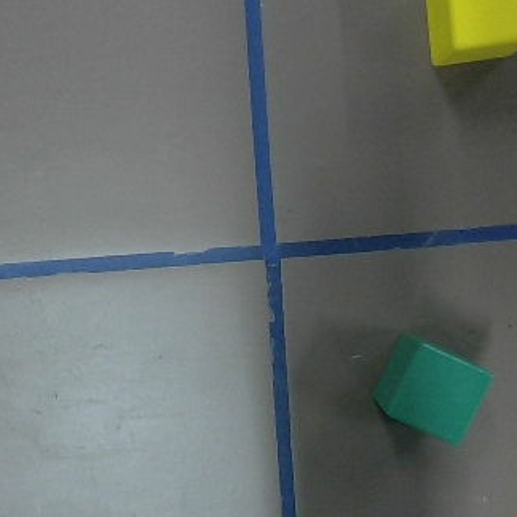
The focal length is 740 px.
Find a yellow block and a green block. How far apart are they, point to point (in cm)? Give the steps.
Yellow block: pixel (482, 3), depth ≈ 41.3 cm
Green block: pixel (434, 388), depth ≈ 44.5 cm
Gap in the image plane ≈ 21.8 cm
Depth gap = 44.5 - 41.3 = 3.2 cm
Total distance = sqrt(gap in the image plane^2 + depth gap^2) = sqrt(21.8^2 + 3.2^2) = 22.0 cm
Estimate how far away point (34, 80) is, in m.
0.471
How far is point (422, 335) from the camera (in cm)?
49.3
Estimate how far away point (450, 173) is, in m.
0.476
